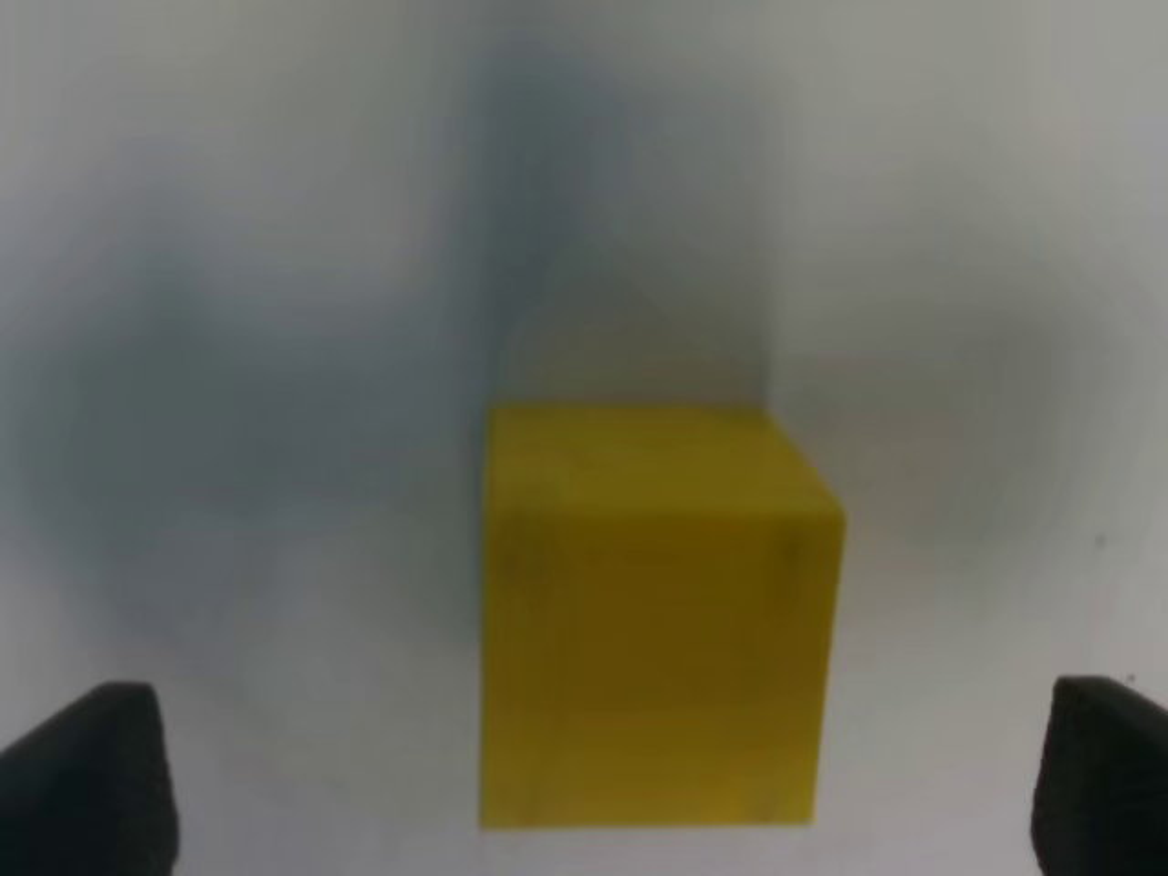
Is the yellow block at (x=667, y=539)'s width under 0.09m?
yes

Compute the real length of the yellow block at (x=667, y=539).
~0.060m

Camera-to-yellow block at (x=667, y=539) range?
~0.129m

